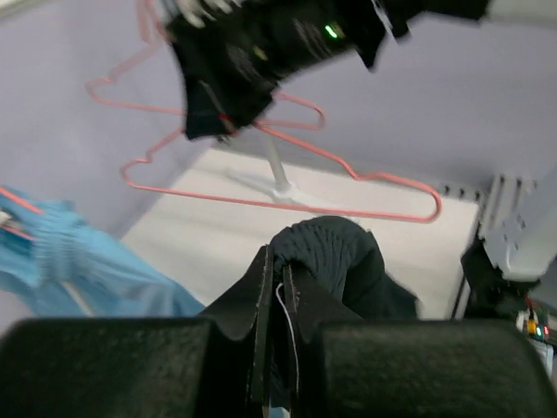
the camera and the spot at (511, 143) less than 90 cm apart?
Yes.
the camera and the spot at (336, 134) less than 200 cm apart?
Yes.
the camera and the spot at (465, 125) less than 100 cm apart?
Yes.
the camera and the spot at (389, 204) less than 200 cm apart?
Yes.
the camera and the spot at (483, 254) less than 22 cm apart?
No.
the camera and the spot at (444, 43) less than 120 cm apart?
Yes.
